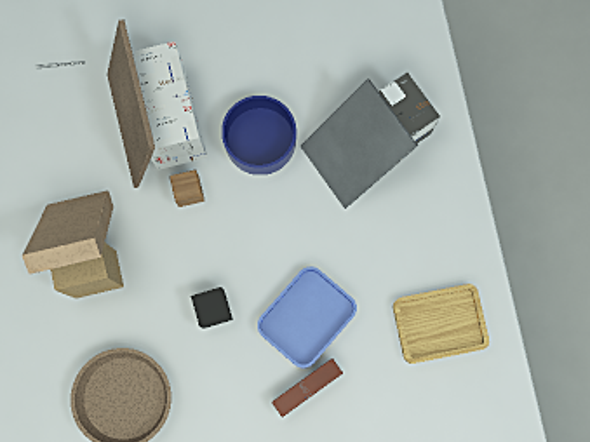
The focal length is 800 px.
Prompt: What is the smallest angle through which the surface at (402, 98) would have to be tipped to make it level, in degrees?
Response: 0 degrees

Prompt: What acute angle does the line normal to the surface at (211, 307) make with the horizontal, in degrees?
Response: 90 degrees

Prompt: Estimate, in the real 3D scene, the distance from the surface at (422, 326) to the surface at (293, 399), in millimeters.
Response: 177 mm

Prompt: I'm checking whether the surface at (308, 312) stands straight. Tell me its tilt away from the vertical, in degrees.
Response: 90 degrees

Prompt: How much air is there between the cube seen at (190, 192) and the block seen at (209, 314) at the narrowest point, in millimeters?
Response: 112 mm

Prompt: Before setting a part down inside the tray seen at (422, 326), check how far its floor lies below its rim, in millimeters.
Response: 9 mm

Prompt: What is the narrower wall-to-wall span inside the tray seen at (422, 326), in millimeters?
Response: 67 mm

